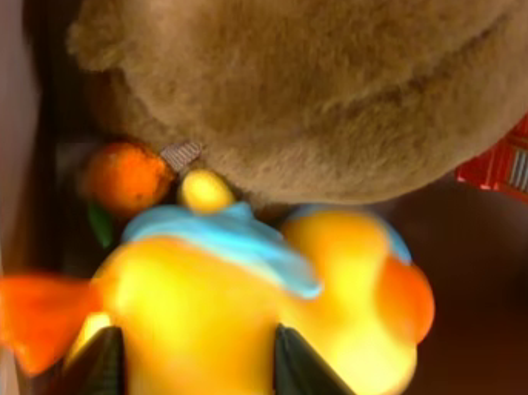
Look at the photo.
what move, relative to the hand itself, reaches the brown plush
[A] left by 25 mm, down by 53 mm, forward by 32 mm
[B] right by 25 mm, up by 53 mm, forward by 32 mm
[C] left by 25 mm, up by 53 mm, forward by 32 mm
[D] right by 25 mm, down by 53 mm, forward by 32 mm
[B] right by 25 mm, up by 53 mm, forward by 32 mm
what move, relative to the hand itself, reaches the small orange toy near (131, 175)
Left by 18 mm, up by 14 mm, forward by 48 mm
